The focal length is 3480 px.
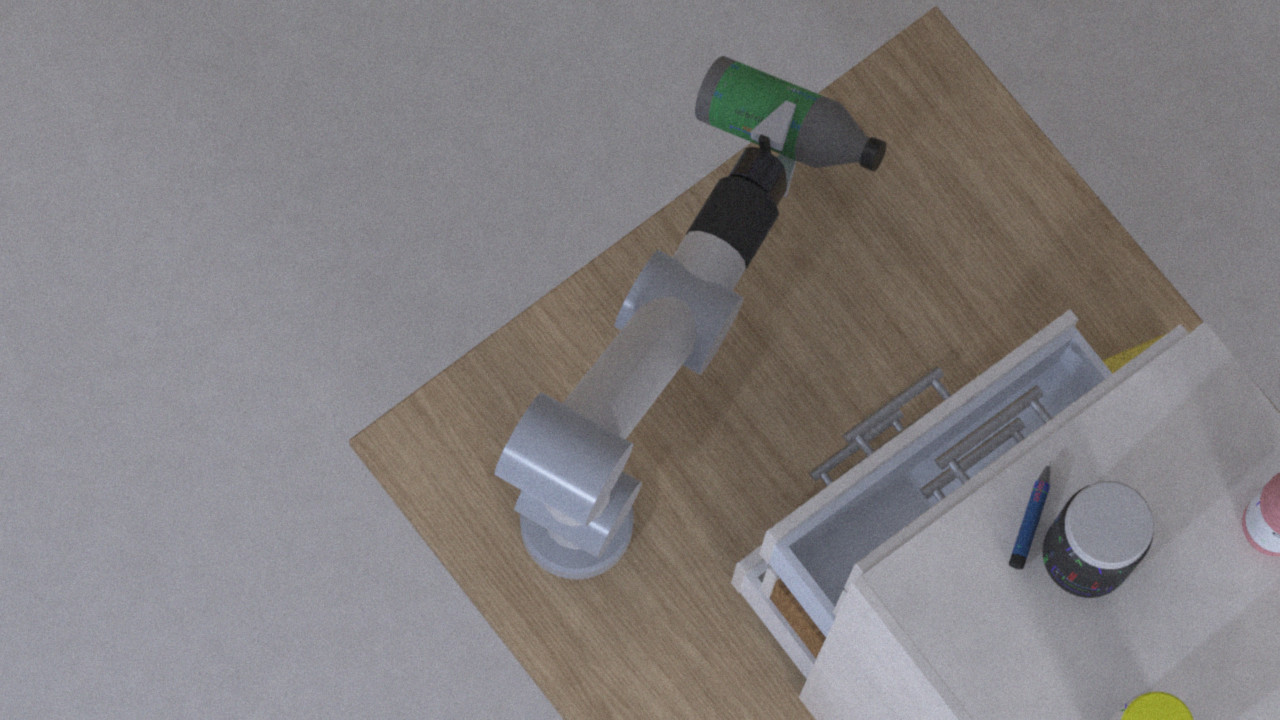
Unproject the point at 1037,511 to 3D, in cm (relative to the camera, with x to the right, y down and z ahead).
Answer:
(31.7, 12.1, 277.3)

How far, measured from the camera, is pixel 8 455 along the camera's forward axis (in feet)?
13.497

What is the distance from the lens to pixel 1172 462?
2.800 meters

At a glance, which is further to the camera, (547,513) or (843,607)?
(547,513)

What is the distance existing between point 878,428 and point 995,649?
1.890ft

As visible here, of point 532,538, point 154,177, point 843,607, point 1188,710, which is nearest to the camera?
point 1188,710

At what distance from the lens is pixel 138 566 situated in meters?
4.084

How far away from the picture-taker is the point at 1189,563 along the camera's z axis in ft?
9.116

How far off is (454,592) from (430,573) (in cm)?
3.6

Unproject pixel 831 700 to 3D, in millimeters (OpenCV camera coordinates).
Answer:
(174, 310, 3163)

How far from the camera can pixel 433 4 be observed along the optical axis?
427.8cm

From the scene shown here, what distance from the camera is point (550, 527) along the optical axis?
10.503 feet

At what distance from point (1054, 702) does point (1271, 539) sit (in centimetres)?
21.4

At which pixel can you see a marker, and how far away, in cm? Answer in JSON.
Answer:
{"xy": [1031, 519], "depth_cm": 277.0}

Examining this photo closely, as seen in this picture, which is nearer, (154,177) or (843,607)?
(843,607)

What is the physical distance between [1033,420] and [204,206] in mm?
1400

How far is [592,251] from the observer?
4203 mm

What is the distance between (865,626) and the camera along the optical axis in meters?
2.827
